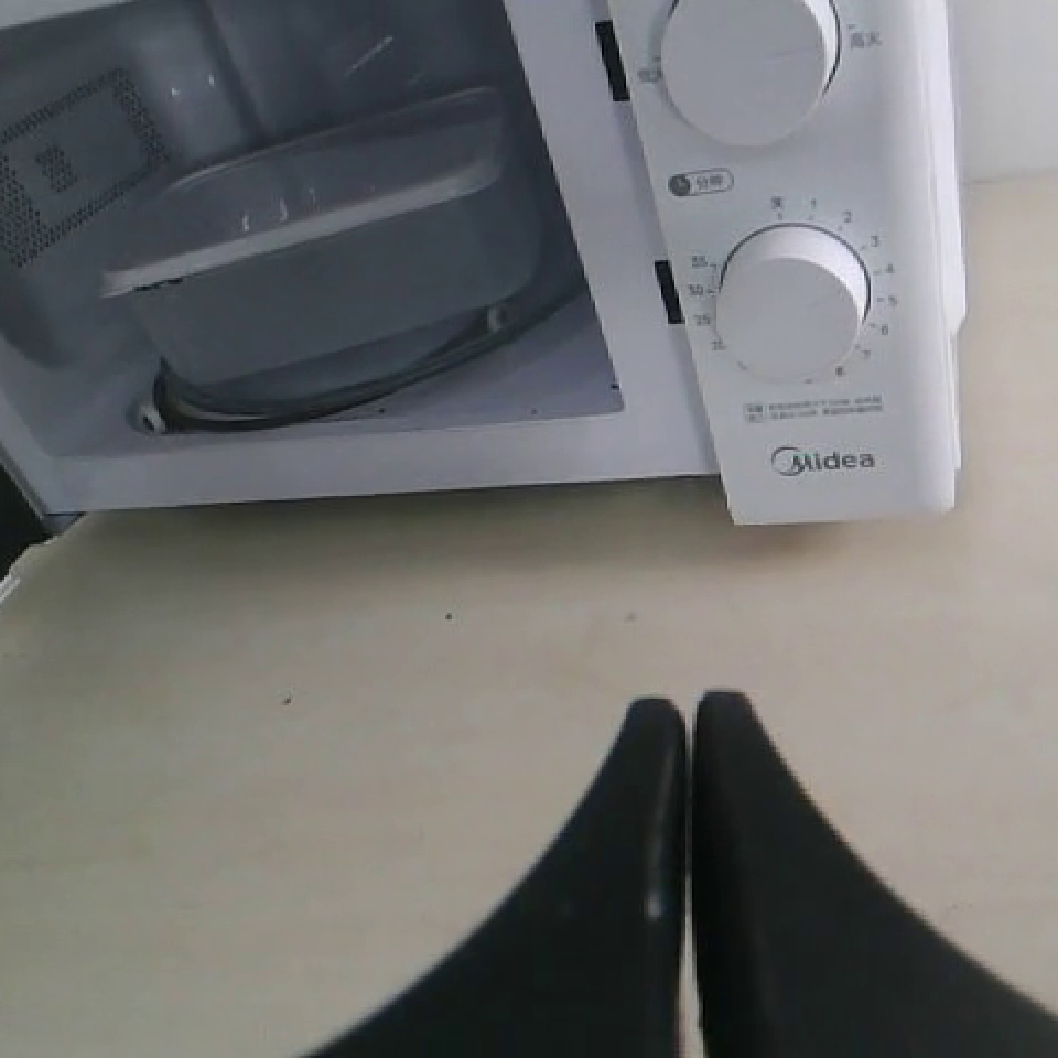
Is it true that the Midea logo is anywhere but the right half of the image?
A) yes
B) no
B
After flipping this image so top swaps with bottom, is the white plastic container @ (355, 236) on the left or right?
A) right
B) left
B
